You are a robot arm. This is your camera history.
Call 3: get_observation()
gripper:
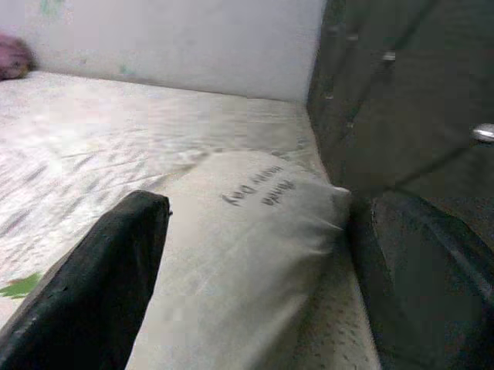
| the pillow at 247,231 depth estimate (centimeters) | 40.2 |
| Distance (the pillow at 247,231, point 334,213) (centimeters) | 20.8 |
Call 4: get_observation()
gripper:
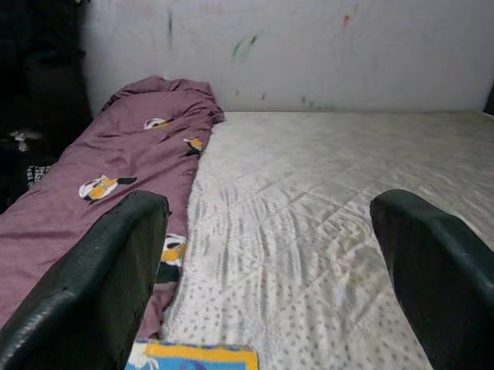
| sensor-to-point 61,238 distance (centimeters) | 60.6 |
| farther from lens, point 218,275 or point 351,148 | point 351,148 |
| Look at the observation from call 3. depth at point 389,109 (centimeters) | 50.6 |
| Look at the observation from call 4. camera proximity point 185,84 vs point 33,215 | point 33,215 |
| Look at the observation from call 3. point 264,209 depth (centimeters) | 44.4 |
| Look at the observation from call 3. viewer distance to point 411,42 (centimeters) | 45.8 |
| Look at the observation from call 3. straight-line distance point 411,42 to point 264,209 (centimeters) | 32.5 |
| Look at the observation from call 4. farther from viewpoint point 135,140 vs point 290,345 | point 135,140 |
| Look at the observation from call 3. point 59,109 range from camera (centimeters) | 106.3 |
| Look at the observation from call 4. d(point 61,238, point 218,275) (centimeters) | 31.7 |
